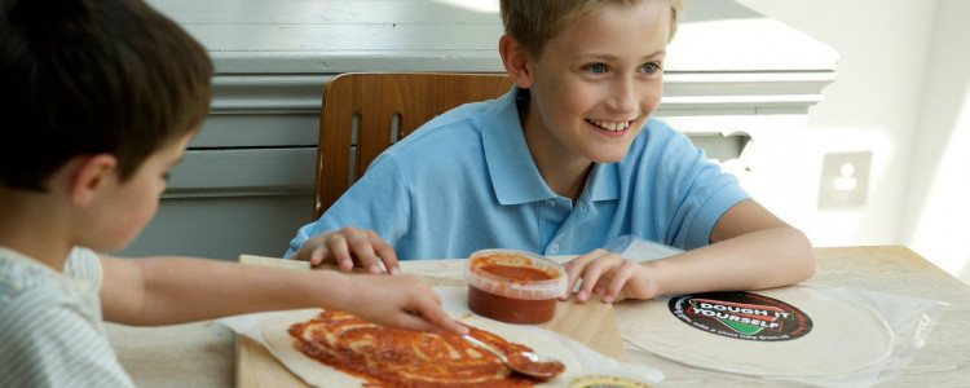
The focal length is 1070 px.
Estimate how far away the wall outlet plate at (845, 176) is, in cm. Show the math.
Opposite edges: (844, 151), (844, 208)
True span ~ 17.7 cm
Span in the image = 208 - 151 = 57 px
Depth = focal length * true span / span in the image = 1070 * 17.7 / 57 = 332.3 cm
